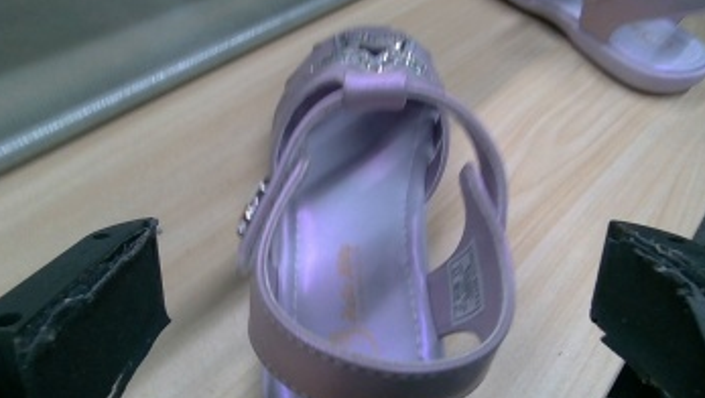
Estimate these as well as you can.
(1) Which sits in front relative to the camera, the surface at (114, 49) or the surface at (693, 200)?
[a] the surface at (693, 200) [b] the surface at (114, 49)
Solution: a
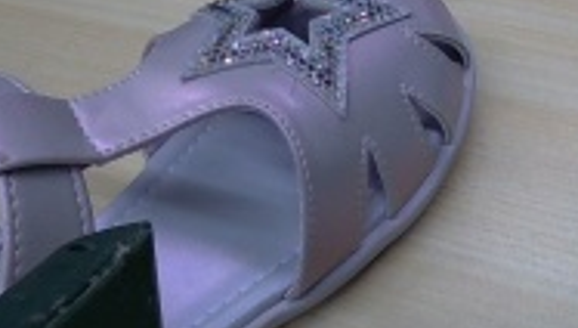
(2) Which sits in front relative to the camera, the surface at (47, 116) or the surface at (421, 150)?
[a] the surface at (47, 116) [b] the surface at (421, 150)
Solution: a
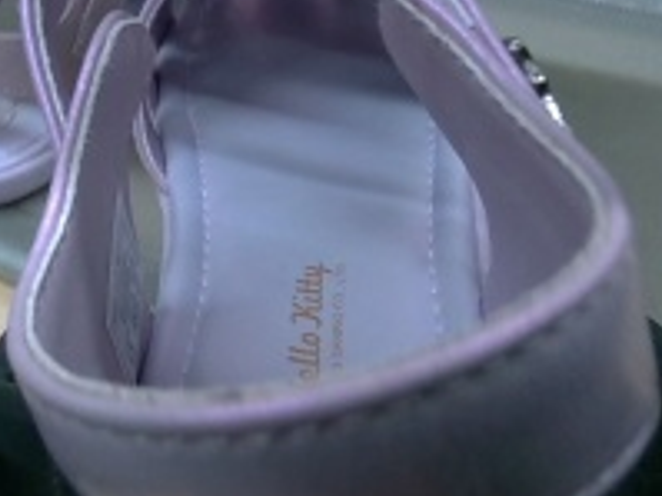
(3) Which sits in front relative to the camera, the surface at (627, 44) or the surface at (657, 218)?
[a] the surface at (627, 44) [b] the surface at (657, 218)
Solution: b
